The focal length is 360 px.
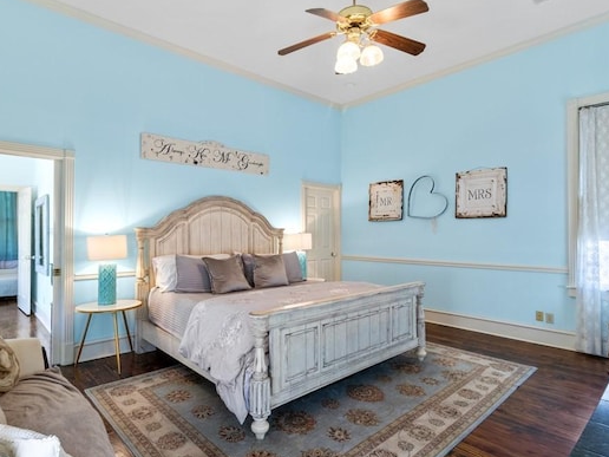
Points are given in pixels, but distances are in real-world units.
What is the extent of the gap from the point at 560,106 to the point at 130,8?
14.9 ft

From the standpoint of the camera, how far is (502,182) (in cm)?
438

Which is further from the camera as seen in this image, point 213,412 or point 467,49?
point 467,49

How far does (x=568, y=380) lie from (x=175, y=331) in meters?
3.35

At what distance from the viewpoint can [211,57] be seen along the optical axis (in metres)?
4.32

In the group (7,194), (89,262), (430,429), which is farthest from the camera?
(7,194)

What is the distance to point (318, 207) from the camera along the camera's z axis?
583cm

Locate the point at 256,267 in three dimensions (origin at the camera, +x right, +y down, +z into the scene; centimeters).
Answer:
(-53, 42, 391)

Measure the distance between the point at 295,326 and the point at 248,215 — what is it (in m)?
2.48

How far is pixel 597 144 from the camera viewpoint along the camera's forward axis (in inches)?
148

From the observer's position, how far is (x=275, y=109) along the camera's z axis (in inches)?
202

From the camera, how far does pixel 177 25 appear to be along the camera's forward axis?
3634 mm

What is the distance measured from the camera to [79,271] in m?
3.43

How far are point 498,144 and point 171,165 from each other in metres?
3.87

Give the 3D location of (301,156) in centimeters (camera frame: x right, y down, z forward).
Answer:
(-6, -111, 551)

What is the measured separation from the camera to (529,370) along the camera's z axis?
3380 mm

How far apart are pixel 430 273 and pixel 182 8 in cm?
430

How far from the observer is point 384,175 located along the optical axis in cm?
555

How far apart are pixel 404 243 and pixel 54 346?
442cm

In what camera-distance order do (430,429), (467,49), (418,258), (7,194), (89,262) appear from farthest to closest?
1. (7,194)
2. (418,258)
3. (467,49)
4. (89,262)
5. (430,429)

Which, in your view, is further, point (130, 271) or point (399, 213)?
point (399, 213)

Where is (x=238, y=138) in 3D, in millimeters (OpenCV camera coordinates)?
(-876, -1192, 4697)
